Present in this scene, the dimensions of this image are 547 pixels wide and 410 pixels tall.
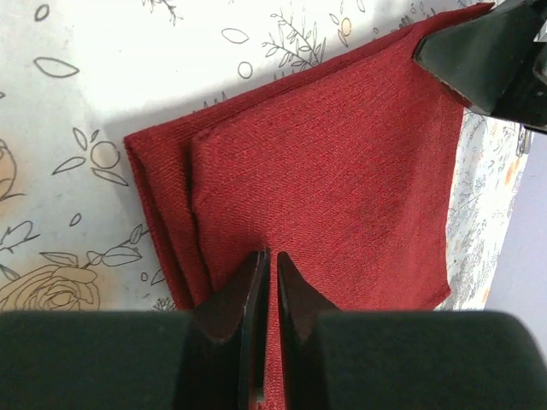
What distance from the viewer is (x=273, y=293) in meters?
0.154

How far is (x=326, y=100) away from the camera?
5.79 inches

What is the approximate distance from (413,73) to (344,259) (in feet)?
0.357

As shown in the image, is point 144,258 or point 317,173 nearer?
point 144,258

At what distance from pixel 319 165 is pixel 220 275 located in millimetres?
62

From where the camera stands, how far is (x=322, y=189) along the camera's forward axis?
0.161m

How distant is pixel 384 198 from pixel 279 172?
0.095 m

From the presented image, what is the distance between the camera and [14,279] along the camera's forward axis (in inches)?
3.52

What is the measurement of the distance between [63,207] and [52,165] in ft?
0.037

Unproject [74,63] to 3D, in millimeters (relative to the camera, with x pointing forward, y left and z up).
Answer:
(87, 47, 34)

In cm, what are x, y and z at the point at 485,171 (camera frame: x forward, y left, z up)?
(40.8, -23.8, 3.8)

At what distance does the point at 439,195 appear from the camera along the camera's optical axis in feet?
0.926

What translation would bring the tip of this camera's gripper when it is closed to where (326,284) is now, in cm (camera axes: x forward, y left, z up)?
(3.5, -2.8, -1.9)

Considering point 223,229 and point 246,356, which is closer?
point 246,356

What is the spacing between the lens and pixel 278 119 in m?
0.129

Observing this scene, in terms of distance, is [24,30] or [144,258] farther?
[144,258]

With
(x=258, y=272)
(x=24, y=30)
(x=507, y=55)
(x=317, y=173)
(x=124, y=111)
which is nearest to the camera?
(x=24, y=30)

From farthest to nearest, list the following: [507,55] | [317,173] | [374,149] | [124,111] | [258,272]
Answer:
[507,55]
[374,149]
[317,173]
[258,272]
[124,111]

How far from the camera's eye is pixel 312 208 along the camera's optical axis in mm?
160

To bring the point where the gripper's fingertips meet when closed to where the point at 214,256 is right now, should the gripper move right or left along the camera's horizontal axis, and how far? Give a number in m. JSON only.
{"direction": "left", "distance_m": 0.018}

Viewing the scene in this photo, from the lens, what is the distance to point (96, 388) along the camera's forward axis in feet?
0.098

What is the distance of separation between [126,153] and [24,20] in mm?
36

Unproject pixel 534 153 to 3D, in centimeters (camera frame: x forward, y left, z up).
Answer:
(62.2, -44.8, 8.9)

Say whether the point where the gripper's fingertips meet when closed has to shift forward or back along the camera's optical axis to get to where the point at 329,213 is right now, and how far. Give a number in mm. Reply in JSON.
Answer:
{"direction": "forward", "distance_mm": 23}

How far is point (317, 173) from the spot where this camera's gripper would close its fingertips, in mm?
40

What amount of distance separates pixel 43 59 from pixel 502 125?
455 millimetres

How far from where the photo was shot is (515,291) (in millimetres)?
682
